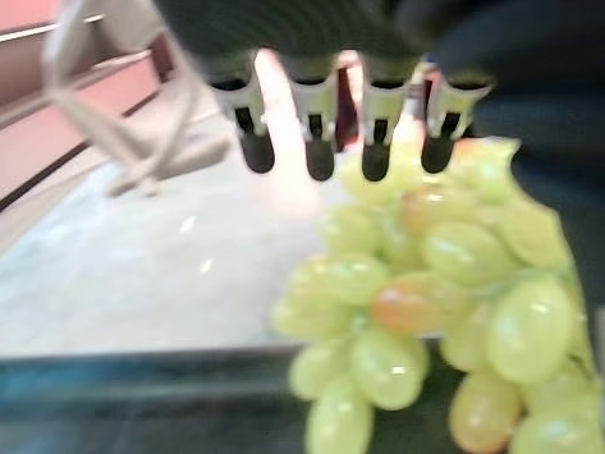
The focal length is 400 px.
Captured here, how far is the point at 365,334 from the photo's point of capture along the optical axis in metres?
0.132

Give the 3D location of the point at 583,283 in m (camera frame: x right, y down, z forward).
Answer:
(0.044, 0.009, 0.057)

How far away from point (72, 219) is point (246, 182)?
140mm

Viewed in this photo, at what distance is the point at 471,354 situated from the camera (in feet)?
0.382

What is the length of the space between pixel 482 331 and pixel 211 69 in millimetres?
104

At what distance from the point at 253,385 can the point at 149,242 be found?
16.0cm

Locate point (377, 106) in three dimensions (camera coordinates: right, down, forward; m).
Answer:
(0.024, -0.037, 0.125)

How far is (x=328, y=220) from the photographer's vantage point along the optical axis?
15.1 cm

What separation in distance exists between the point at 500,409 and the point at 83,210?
34.4 cm

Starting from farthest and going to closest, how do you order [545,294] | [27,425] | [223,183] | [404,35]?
[223,183], [27,425], [545,294], [404,35]

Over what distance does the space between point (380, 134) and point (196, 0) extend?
0.242 feet

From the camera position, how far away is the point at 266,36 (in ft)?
0.274

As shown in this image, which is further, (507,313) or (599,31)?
(507,313)

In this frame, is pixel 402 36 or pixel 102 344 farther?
pixel 102 344

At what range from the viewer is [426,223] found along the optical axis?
0.142 m

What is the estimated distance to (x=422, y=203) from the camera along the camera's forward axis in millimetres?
145

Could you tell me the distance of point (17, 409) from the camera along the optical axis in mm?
197

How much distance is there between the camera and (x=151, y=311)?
9.07 inches

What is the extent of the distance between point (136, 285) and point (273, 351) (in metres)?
0.114

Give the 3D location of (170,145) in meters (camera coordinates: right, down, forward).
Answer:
(-0.116, -0.073, 0.384)

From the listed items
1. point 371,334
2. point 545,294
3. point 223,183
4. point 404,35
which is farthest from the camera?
point 223,183

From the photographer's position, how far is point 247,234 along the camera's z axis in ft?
0.902

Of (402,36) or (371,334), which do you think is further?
(371,334)
